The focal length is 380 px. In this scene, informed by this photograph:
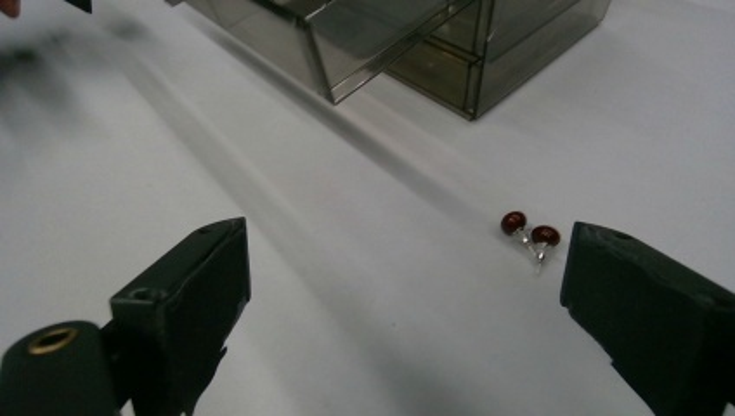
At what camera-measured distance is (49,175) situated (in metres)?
0.222

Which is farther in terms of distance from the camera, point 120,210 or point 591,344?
point 120,210

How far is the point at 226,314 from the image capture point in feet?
0.256

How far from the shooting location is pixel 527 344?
137mm

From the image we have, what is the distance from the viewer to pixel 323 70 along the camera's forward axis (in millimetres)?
120

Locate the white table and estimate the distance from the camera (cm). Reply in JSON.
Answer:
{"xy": [364, 330], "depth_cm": 14.7}

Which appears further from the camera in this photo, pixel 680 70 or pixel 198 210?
pixel 680 70

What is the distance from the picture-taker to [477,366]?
13.5 centimetres

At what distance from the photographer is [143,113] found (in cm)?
24.7

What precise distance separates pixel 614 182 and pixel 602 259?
0.400 ft

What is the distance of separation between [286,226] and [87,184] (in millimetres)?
128

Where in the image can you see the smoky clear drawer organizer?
[408,44]

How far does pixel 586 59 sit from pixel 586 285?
0.202 m

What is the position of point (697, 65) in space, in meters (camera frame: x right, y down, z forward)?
(0.191, -0.083, 0.217)

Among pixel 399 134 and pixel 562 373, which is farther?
pixel 399 134

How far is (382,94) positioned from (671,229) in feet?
0.522

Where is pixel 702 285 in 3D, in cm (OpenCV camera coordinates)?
(5.5, 1.3, 6.2)

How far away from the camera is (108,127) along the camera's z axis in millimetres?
243

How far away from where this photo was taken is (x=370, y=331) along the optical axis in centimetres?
14.7
